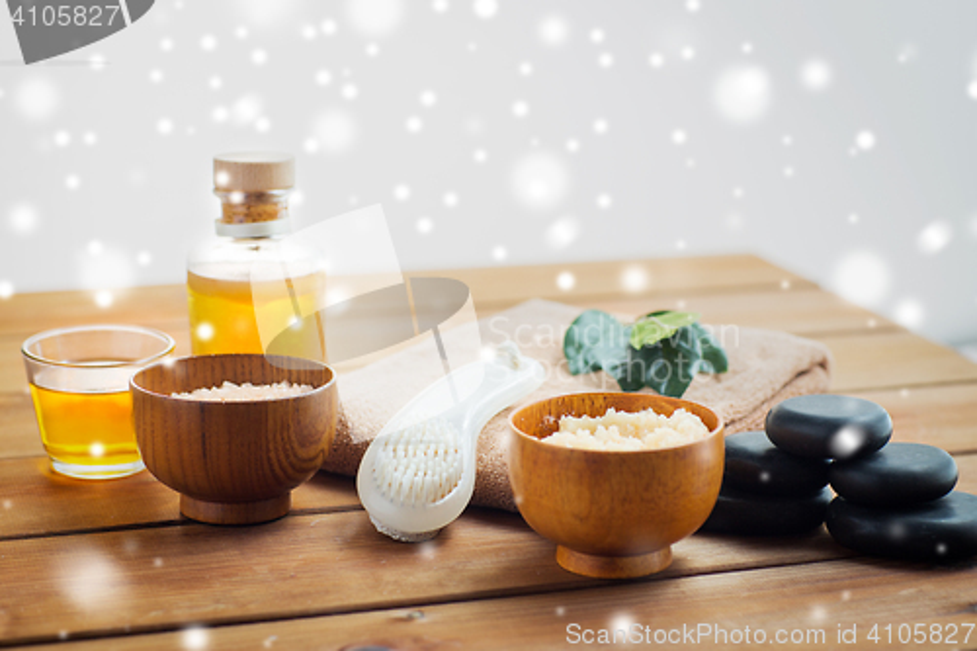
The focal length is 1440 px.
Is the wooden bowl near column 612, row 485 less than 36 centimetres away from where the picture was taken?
no
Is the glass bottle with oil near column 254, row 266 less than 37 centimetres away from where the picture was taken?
no
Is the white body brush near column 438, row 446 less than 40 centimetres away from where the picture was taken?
no
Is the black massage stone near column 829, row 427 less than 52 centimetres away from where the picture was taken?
no
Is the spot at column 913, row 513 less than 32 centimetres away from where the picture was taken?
no
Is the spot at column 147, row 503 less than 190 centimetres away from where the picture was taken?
yes
